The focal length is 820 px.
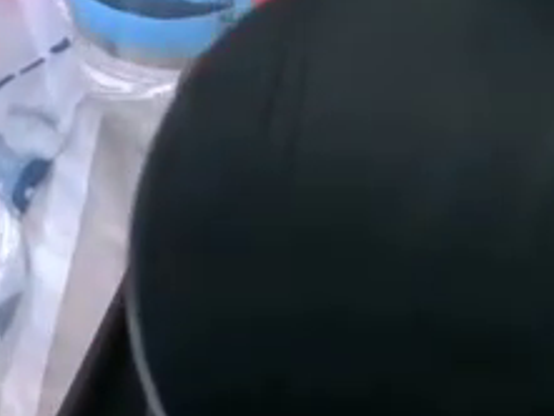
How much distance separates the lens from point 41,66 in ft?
0.676

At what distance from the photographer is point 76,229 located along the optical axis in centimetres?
19.5

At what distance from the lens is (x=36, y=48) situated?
0.206m

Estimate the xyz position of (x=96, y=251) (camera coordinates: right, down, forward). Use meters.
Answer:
(-0.043, 0.011, 0.193)

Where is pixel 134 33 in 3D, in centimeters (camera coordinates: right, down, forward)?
(-2.7, -3.3, 15.7)

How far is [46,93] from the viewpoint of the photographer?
0.205 metres

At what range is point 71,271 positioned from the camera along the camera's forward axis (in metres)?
0.191

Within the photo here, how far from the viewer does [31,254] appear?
0.192 m

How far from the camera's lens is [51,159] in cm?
20.0

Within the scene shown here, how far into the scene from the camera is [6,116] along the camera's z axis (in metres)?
0.202

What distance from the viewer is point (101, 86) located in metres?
0.204
